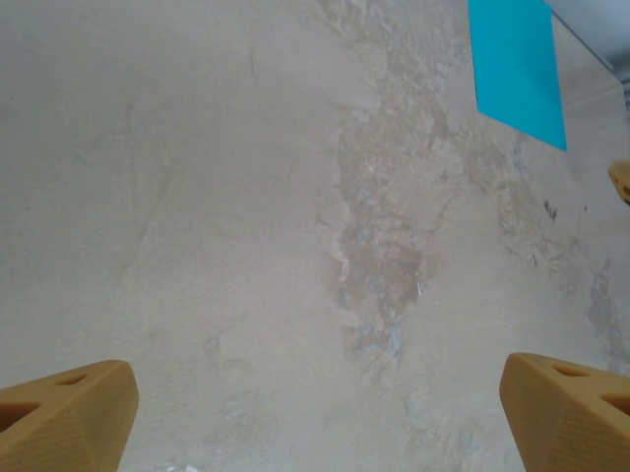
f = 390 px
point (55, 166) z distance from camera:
0.152 m.
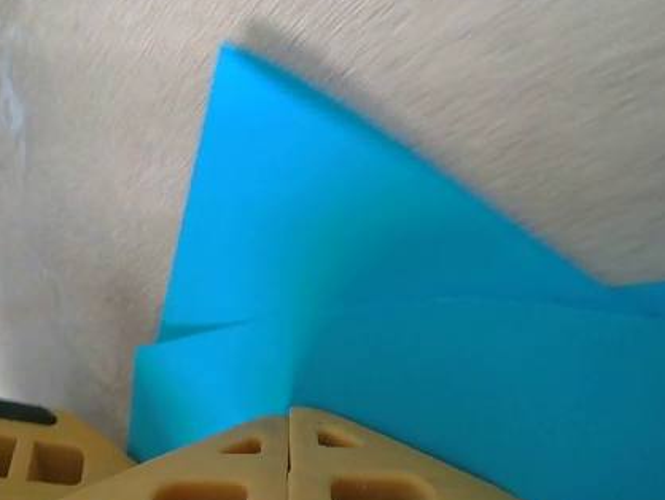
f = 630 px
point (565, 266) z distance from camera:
0.062 m.
